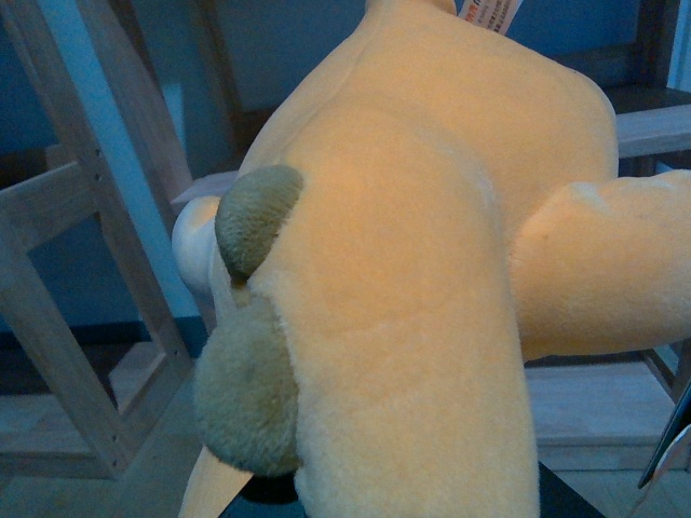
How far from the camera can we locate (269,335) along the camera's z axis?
6.5cm

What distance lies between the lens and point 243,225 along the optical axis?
66 mm

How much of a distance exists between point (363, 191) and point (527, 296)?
0.184 ft

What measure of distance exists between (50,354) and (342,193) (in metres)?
0.728

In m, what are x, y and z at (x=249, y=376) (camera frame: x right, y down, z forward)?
(-0.014, 0.016, 0.061)

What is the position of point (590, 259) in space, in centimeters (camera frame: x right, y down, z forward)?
(5.6, -0.1, 9.8)

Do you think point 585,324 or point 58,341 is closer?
point 585,324

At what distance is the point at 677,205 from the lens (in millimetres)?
101

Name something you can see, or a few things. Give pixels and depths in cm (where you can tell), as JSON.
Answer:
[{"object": "toy", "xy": [410, 281], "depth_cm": 6.5}, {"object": "white label", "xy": [491, 11]}]

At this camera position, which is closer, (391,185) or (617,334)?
(391,185)

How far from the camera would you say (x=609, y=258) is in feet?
0.319

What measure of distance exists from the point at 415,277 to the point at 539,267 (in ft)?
0.162

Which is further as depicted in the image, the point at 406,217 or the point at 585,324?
the point at 585,324

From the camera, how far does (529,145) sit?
10.8cm

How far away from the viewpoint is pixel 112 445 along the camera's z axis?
730 millimetres

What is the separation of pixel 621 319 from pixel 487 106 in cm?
6.1

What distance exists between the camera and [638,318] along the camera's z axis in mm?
98

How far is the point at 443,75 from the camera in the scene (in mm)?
112
